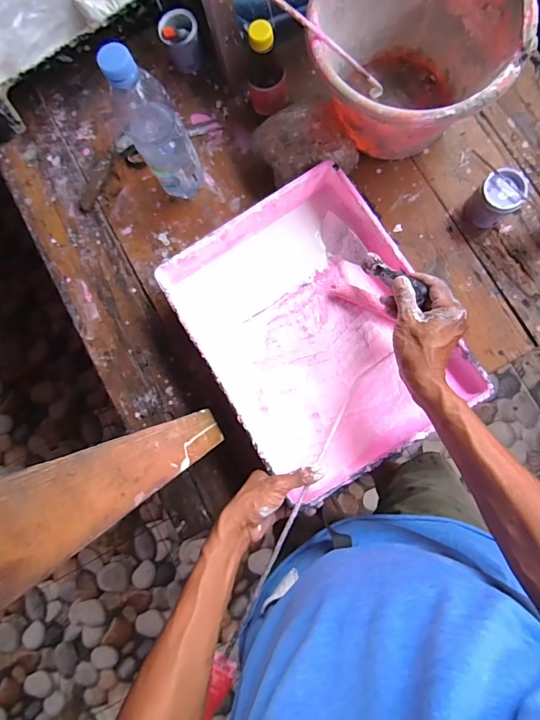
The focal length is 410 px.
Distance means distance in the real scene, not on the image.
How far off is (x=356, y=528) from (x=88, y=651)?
131.0cm

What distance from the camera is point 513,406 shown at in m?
1.265

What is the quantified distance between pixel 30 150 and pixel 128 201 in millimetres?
194

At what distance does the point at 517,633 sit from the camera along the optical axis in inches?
12.40

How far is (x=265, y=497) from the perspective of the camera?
46.4 cm

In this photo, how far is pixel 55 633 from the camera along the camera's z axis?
1380 mm

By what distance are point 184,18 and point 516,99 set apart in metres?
0.502

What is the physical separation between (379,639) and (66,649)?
58.88 inches

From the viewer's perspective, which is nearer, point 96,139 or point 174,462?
point 174,462

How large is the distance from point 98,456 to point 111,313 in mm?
419

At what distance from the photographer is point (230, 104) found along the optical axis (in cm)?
62.0

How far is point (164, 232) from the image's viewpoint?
0.621 metres

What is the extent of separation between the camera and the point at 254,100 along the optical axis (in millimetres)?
580

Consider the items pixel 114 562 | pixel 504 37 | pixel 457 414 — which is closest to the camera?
pixel 457 414

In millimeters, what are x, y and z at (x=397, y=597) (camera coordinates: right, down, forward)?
(95, 176, 322)

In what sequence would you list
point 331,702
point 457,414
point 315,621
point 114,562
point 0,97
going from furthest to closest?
point 114,562 > point 0,97 > point 457,414 > point 315,621 > point 331,702

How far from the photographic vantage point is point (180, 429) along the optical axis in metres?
0.409

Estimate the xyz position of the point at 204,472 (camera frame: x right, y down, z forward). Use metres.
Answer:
(-0.094, 0.157, 0.595)

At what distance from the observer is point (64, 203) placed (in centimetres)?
64.0

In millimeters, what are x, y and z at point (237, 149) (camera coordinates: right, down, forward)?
(-50, -328, 616)

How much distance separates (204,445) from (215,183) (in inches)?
15.76

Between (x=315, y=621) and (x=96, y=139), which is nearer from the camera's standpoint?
(x=315, y=621)

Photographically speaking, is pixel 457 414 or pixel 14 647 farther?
pixel 14 647
